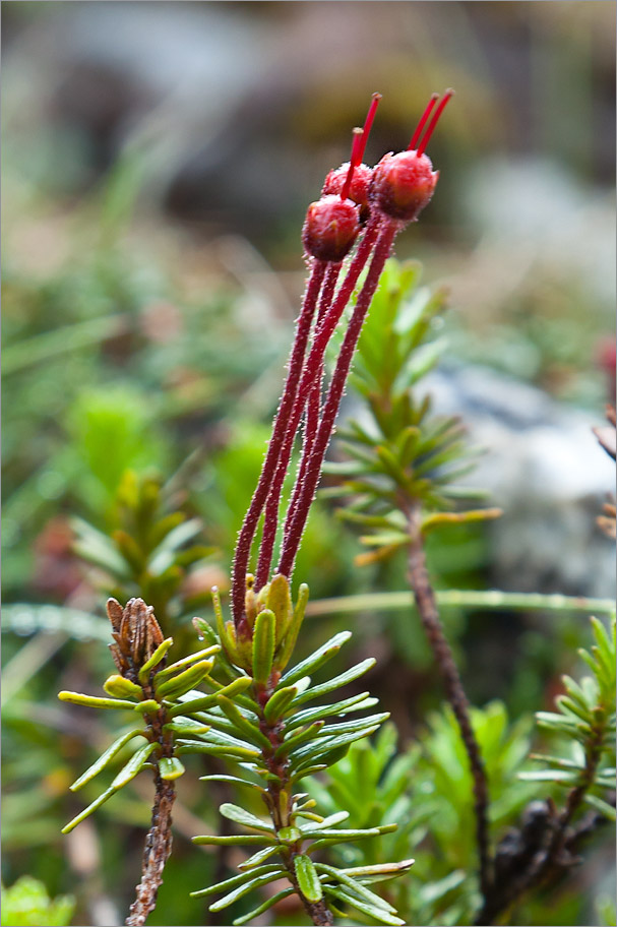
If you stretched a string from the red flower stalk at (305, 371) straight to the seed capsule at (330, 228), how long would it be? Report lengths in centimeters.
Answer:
1.1
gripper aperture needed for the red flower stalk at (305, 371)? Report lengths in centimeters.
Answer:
0.4
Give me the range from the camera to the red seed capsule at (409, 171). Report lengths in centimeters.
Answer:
9.1
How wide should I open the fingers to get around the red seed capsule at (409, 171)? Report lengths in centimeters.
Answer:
0.4
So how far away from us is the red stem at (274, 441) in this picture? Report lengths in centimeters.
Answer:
9.3
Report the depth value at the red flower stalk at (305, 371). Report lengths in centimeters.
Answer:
9.4
